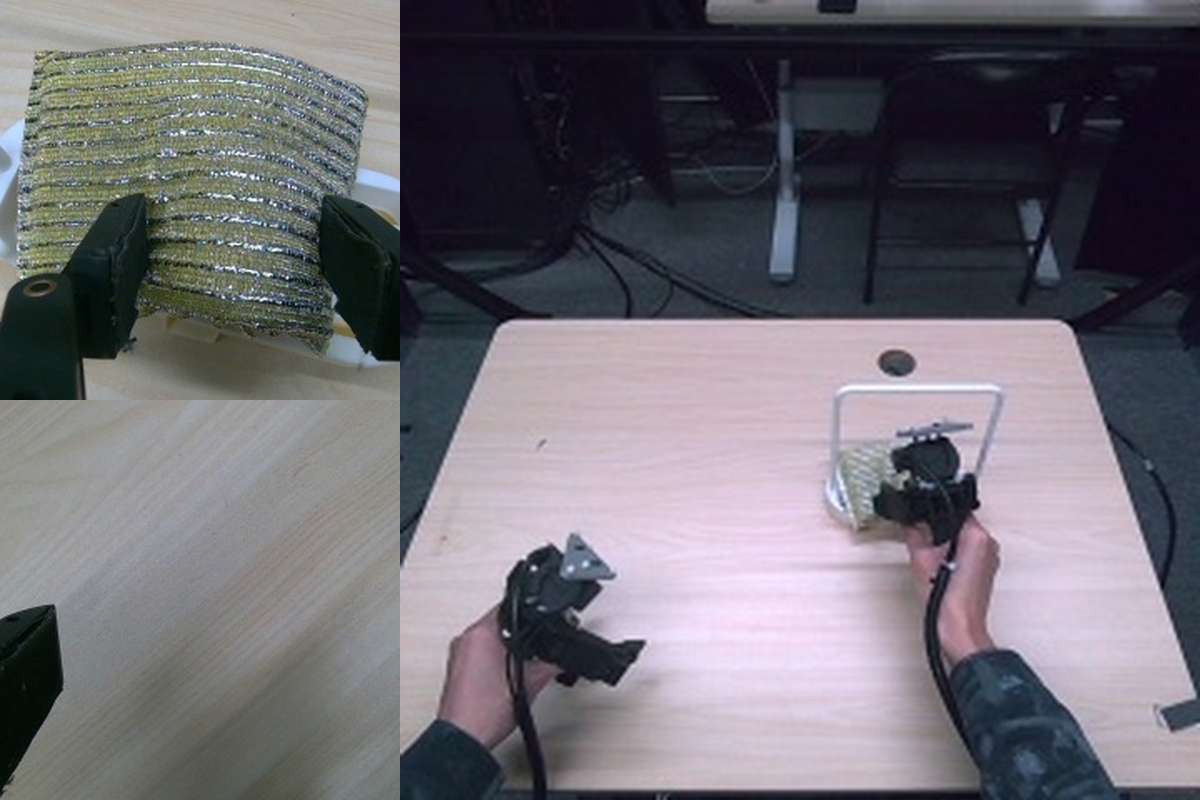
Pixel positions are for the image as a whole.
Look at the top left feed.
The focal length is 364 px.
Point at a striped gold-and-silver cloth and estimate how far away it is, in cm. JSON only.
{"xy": [190, 167], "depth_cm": 9.1}
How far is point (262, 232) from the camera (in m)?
0.086
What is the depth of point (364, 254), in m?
0.074
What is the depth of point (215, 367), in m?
0.129
